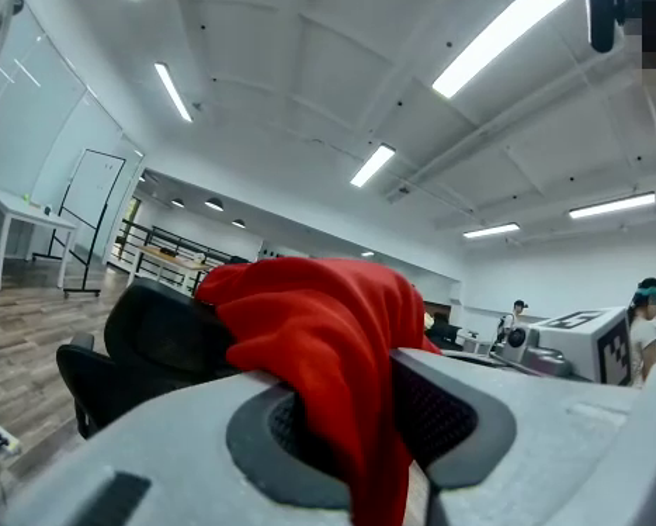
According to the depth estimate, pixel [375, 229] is 16.9 feet from the camera.
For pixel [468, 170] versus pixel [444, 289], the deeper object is pixel [444, 289].
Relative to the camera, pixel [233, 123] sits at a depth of 14.2 feet.
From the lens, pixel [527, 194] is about 9.3 feet away.
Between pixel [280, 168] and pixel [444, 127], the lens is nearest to pixel [444, 127].
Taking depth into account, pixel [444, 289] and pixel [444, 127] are 16.3 feet apart.
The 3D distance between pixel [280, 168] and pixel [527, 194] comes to 17.5 feet.
